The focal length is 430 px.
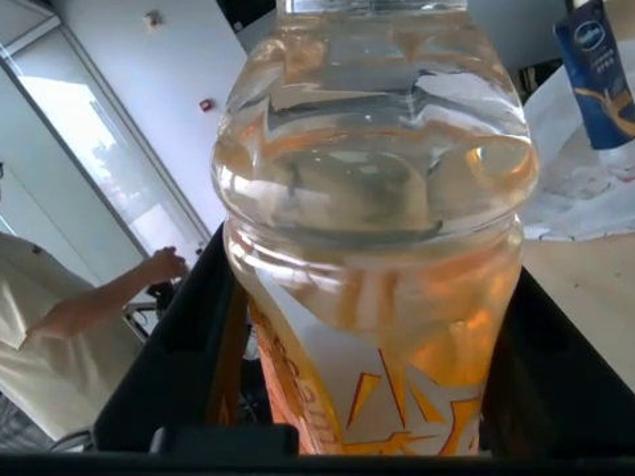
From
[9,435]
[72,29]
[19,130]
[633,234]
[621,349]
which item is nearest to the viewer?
[621,349]

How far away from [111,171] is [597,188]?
13.275ft

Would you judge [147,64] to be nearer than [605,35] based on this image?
No

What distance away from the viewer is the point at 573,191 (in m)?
0.542

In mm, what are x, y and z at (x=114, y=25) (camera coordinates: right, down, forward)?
(-1770, -1851, 3729)

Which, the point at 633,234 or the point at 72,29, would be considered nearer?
the point at 633,234

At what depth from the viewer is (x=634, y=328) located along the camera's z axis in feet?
1.056

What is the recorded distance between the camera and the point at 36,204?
2421 millimetres

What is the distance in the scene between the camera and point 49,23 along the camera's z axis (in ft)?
11.962

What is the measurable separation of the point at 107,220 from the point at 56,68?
6.829ft

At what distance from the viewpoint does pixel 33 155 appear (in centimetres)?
241.8

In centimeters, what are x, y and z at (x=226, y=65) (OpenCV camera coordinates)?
(-80.9, -153.7, 382.4)

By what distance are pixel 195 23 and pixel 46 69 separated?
1.330m

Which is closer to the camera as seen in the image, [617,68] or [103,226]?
[617,68]

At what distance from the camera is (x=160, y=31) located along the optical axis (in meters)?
3.749

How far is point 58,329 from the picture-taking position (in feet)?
3.982

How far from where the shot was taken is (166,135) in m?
3.950

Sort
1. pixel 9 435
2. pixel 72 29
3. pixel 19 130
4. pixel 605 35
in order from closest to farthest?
1. pixel 605 35
2. pixel 9 435
3. pixel 19 130
4. pixel 72 29

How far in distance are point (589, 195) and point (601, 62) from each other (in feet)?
0.516

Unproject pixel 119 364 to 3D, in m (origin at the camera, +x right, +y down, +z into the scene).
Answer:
(-0.653, 0.417, 1.418)

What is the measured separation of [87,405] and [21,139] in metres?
1.799

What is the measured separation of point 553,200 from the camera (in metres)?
0.544

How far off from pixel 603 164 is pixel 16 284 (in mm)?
1351
